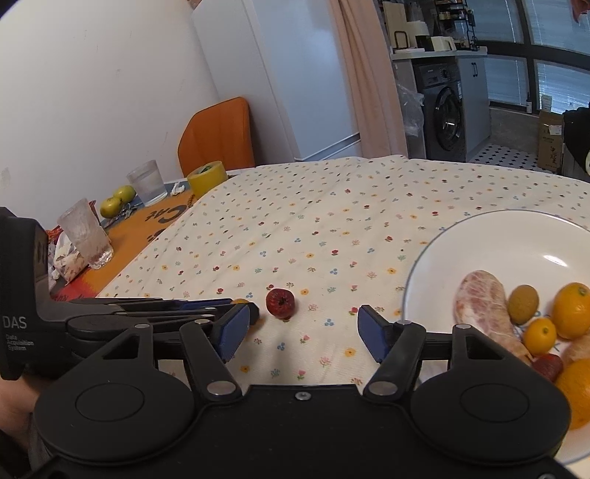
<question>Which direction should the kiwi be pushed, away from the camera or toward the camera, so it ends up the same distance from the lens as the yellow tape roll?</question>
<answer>away from the camera</answer>
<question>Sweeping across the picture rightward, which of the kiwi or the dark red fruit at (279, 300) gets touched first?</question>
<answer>the dark red fruit</answer>
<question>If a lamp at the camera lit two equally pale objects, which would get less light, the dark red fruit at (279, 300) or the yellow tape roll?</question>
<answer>the yellow tape roll</answer>
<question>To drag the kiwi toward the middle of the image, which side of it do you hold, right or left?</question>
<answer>left</answer>
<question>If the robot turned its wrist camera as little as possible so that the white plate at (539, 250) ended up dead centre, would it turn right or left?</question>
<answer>right</answer>
